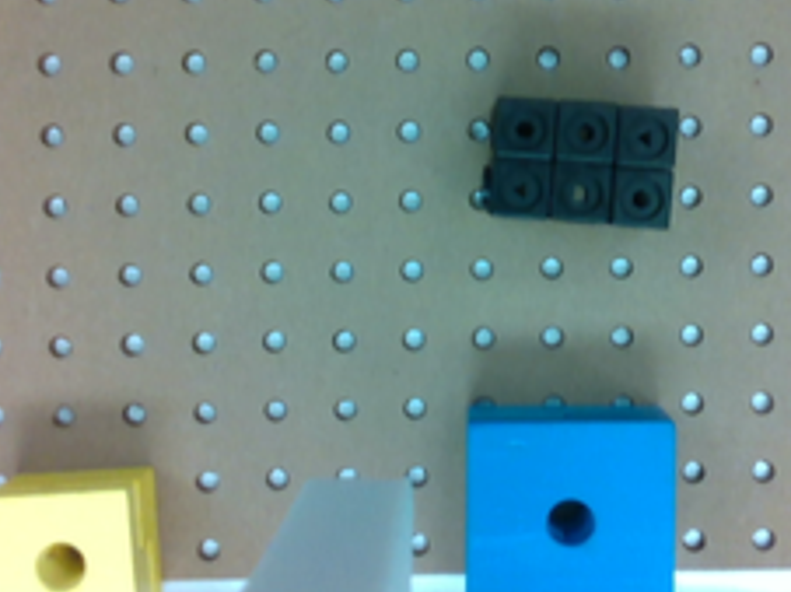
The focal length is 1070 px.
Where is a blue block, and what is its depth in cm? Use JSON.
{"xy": [568, 485], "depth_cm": 36.1}
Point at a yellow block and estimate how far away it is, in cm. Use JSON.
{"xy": [71, 541], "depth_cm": 36.2}
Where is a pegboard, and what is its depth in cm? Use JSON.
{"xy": [211, 50], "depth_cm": 38.3}
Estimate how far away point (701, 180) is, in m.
0.386
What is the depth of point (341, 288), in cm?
38.7
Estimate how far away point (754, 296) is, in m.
0.389
